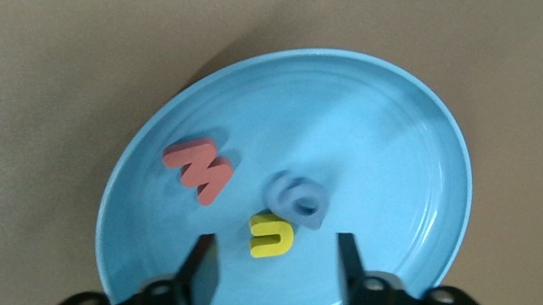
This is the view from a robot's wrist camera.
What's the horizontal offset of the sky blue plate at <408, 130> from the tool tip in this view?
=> 6.9 centimetres right
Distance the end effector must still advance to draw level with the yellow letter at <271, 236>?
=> 4.5 centimetres
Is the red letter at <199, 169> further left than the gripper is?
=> yes
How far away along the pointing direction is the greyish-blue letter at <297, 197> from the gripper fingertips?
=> 4.5 centimetres
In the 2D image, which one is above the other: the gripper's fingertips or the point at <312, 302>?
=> the gripper's fingertips
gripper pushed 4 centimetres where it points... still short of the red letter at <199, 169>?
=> no
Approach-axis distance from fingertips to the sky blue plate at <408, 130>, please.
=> 4.7 centimetres
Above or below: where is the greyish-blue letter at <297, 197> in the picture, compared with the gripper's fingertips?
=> above
